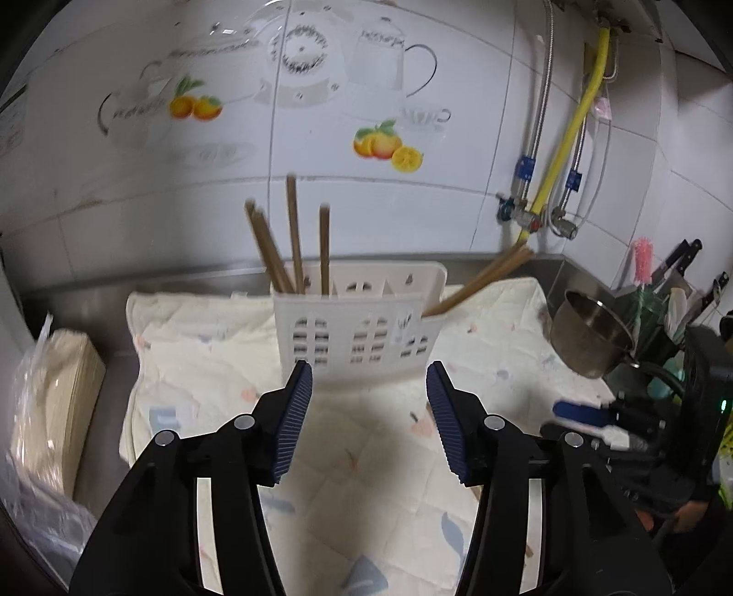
Going straight from the glossy white wall tiles at (458, 216) to point (233, 427) covers 43.1 cm.
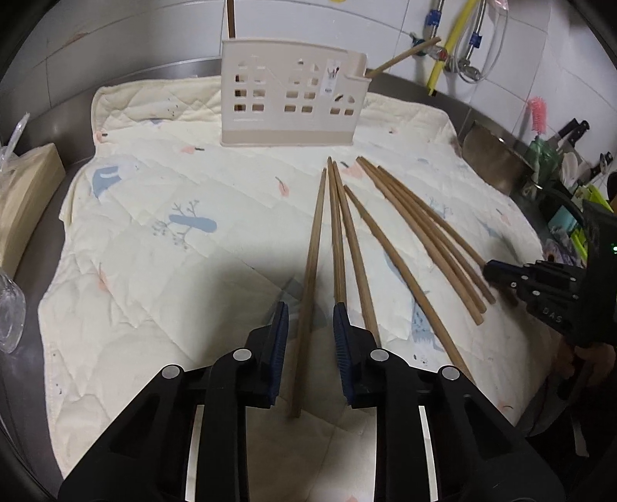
Going straight from point (482, 163) to the loose chopsticks at (418, 231) covers 31.6 cm.
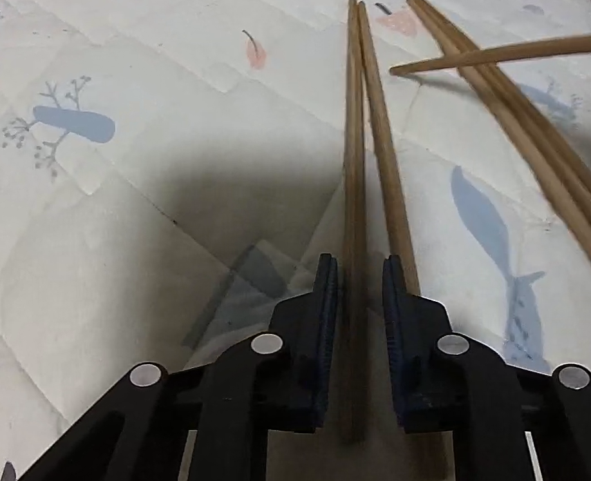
Going straight from point (341, 334) to the quilted mat at (67, 86) covers 16.2 cm.
